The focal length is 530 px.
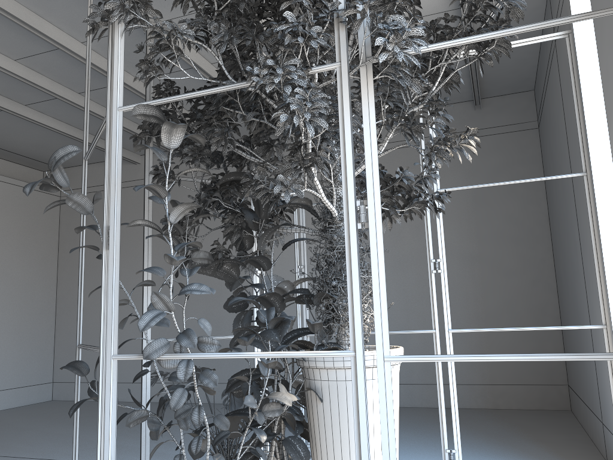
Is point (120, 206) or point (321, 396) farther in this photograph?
point (321, 396)

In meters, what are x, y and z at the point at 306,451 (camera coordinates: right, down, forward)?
(0.00, 1.13, 2.71)

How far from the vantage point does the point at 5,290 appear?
888 centimetres

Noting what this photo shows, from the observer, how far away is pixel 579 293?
16.7 feet

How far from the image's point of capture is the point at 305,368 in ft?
9.11

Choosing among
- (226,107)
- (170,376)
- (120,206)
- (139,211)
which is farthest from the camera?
(139,211)

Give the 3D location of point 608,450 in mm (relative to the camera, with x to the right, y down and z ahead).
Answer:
(2448, 1783, 4303)

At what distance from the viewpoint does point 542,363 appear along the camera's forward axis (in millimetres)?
6939

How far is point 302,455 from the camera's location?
2686 millimetres

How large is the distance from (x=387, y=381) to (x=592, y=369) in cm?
372

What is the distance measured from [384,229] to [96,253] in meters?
7.51

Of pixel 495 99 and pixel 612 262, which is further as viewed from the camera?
pixel 495 99

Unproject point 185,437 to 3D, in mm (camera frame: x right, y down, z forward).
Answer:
(-1364, 2346, 6005)

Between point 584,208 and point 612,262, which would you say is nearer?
point 612,262

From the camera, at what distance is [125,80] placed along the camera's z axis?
6.44 metres

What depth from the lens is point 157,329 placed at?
9.03 m

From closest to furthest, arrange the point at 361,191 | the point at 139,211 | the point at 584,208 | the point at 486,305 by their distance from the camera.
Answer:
the point at 361,191, the point at 584,208, the point at 486,305, the point at 139,211

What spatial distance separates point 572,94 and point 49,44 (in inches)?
207

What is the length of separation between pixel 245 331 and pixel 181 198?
258 inches

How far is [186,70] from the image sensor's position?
21.3 feet

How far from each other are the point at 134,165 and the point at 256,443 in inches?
308

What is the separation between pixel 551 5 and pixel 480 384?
4711 millimetres

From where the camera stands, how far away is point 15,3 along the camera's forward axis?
4997mm
